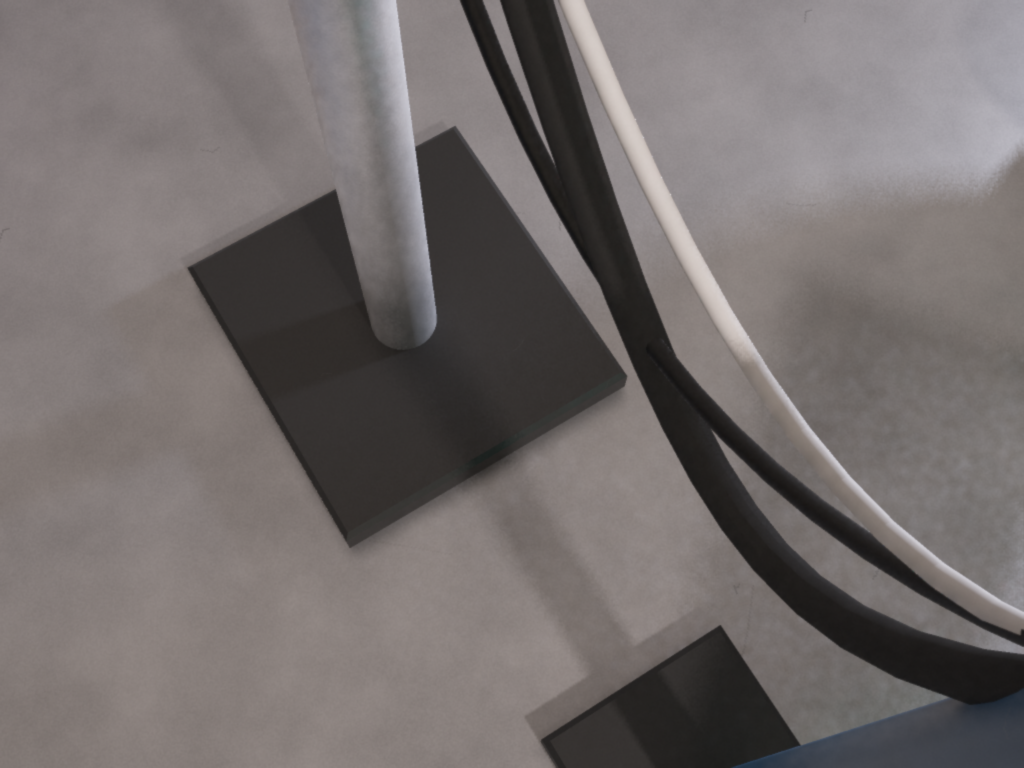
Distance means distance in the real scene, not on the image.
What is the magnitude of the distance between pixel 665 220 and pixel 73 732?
33.6 cm

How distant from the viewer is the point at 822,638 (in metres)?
0.443

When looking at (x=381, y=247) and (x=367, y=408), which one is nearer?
(x=381, y=247)

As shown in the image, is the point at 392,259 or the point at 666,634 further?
the point at 666,634

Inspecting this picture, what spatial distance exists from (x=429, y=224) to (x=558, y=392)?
0.082 metres

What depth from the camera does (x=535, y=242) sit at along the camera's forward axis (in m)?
0.480

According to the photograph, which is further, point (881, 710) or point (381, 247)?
point (881, 710)

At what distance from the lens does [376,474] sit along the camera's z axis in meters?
0.447

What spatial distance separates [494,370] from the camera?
1.510 ft

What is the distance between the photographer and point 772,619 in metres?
0.446

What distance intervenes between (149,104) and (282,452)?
0.520 feet

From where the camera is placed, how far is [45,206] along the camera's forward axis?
0.498 meters

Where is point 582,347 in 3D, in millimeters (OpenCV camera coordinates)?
(26, -13, 463)

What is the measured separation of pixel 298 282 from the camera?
1.547ft

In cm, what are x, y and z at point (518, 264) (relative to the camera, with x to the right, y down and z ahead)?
(0.2, -4.4, 47.4)

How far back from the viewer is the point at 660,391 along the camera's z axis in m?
0.217

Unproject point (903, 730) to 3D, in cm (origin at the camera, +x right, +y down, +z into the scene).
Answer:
(5.8, 5.1, 18.9)

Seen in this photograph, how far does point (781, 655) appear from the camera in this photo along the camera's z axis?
1.448 ft

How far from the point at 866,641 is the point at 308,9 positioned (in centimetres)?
17.6

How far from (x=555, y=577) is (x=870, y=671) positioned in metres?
0.113

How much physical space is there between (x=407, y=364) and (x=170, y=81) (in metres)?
0.163
